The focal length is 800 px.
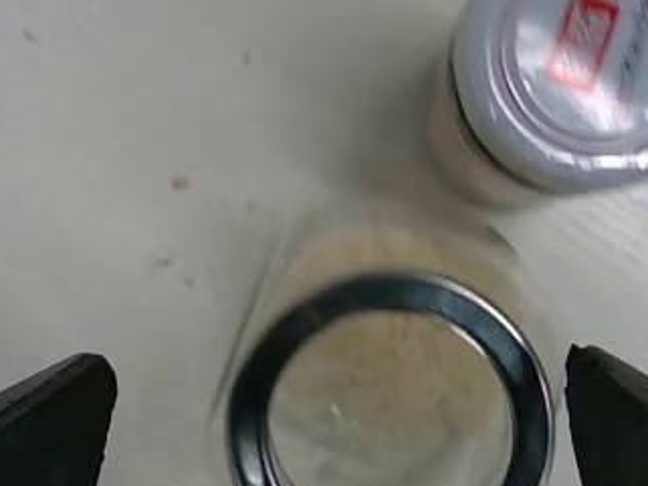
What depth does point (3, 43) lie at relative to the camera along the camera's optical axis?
26.9 centimetres

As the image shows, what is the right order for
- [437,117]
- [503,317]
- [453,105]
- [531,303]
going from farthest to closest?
[531,303], [437,117], [453,105], [503,317]

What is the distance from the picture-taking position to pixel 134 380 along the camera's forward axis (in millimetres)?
268

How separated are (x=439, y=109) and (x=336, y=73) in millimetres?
49

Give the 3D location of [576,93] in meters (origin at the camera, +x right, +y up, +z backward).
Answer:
(0.055, 0.032, -0.171)

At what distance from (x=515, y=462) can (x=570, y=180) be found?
0.062 m

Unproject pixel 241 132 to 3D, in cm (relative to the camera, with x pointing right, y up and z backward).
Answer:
(-2.7, 3.7, -26.7)

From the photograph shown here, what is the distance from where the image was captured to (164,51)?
0.268 metres

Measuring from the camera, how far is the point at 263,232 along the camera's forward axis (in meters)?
0.267

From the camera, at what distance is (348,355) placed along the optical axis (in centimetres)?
26.6

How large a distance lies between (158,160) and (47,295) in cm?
5.8

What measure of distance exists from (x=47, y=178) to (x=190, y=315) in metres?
0.066

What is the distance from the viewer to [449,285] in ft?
0.549

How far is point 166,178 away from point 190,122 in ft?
0.067

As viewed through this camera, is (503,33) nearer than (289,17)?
Yes

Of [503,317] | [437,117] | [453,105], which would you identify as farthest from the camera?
[437,117]

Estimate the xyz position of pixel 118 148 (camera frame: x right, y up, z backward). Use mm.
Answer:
(-68, 31, -268)

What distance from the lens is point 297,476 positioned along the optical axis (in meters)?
0.266

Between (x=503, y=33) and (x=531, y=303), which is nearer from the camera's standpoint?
(x=503, y=33)

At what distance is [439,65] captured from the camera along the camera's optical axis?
0.265 m

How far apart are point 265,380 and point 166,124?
0.129m

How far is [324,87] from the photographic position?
266 mm
